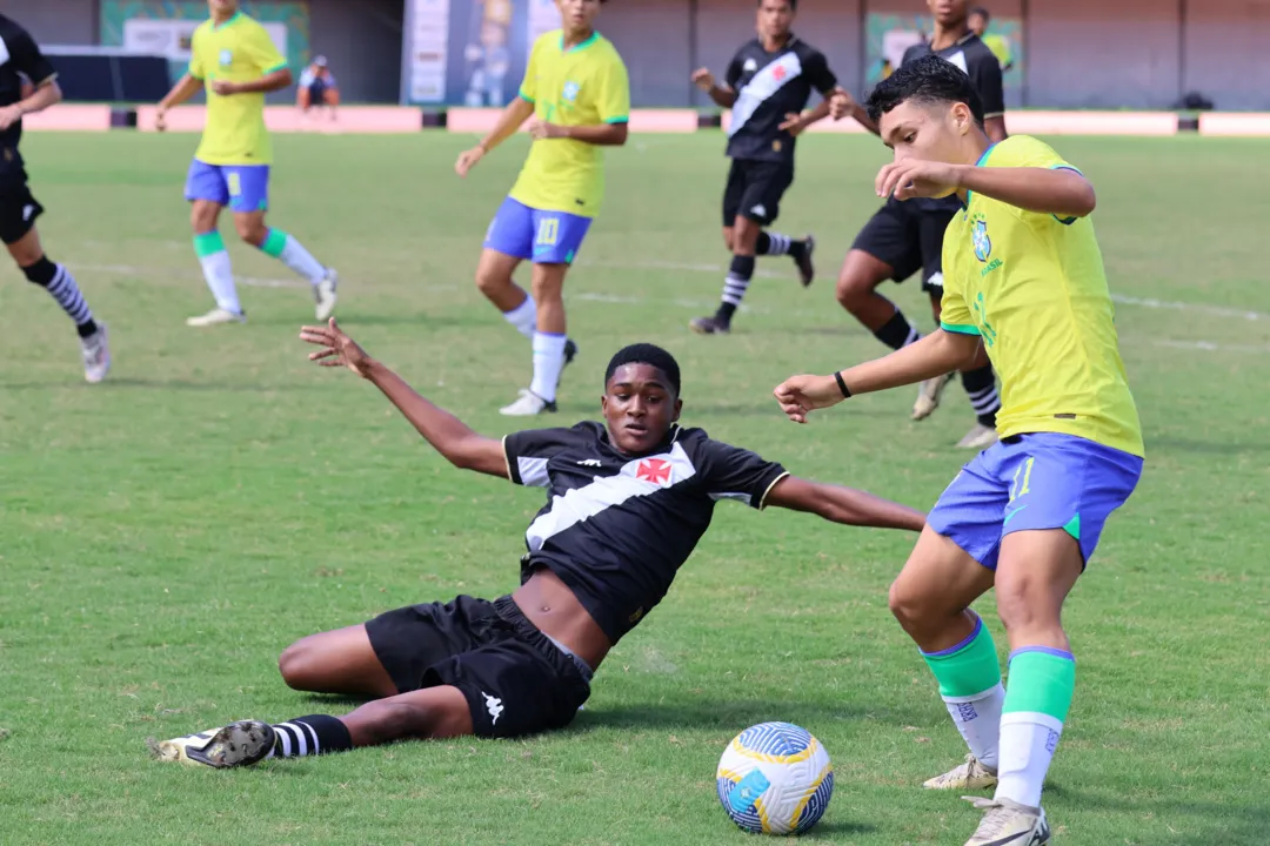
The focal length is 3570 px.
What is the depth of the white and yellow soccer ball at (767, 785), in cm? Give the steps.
Edge pixels: (716, 778), (833, 778)
True size ≈ 28.1 cm
Size in pixels = 833 - 716 = 117 px
Depth = focal length · true size / size in pixels = 3570 · 28.1 / 117 = 857.4 cm
